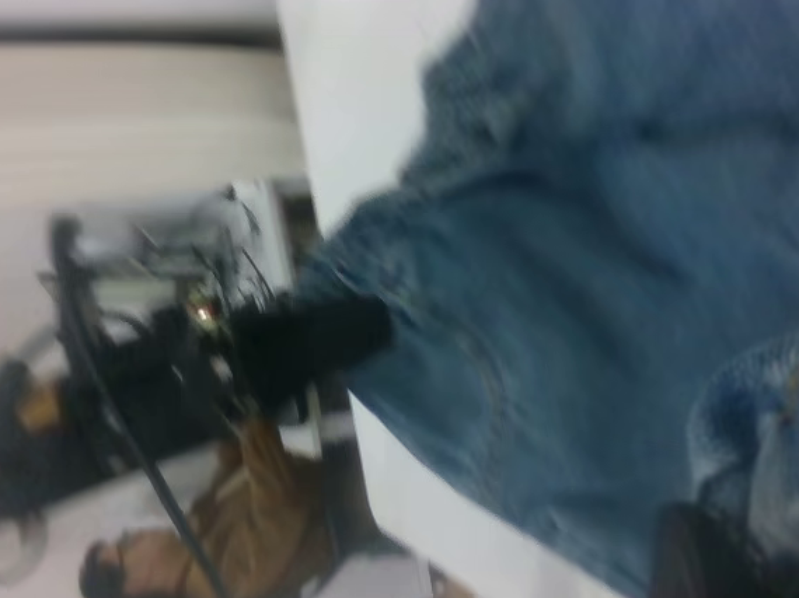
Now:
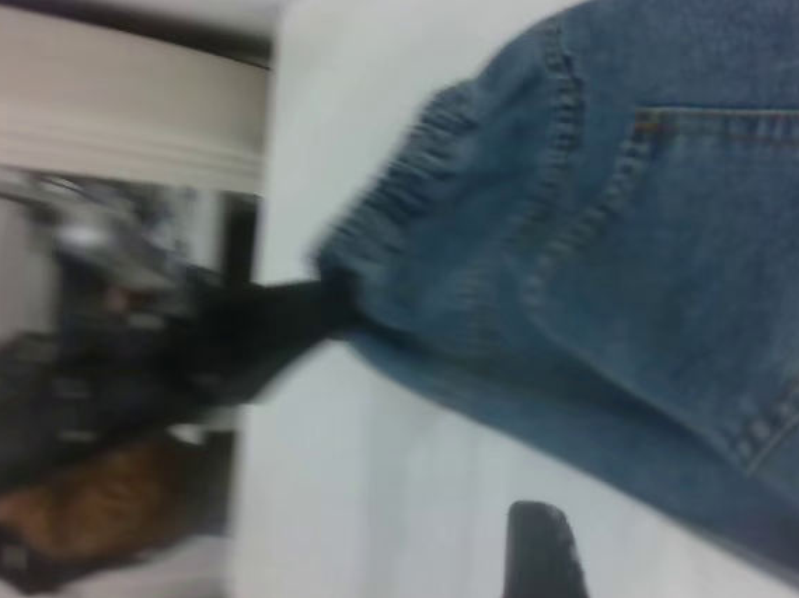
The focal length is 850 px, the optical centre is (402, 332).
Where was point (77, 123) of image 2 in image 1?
[136, 143]
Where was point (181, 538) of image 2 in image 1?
[330, 560]
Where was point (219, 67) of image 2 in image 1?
[242, 69]
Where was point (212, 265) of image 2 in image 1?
[290, 289]
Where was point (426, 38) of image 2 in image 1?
out of view
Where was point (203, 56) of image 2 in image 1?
[226, 62]
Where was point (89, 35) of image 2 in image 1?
[127, 68]
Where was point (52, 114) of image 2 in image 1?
[114, 139]
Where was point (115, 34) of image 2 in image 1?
[149, 62]
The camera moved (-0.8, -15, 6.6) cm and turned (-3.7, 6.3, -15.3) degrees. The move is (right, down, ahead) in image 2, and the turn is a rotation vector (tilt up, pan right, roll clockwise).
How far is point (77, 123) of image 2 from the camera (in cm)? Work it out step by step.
Same point in image 1: (136, 143)
Lens distortion: small
With the camera's turn undone = (136, 143) rotated by (3.7, -6.3, 15.3) degrees = (96, -4)
Parallax in y = -4 − 123 = -127 px
Pixels from centre = -4 − 332 = -336 px
Depth = (focal length × move down − pixels from centre × move ahead) / parallax = (850 × (-15) − (-336) × 6.6) / (-127) = (-12750 − (-2217.6)) / (-127) = -10532.4 / (-127) = 82.9 cm
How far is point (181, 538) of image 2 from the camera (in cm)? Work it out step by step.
Same point in image 1: (330, 560)
Lens distortion: small
With the camera's turn undone = (330, 560) rotated by (3.7, -6.3, 15.3) degrees = (186, 467)
Parallax in y = 467 − 538 = -71 px
Pixels from centre = 467 − 332 = 135 px
Depth = (focal length × move down − pixels from centre × move ahead) / parallax = (850 × (-15) − 135 × 6.6) / (-71) = (-12750 − 891) / (-71) = -13641 / (-71) = 192.1 cm
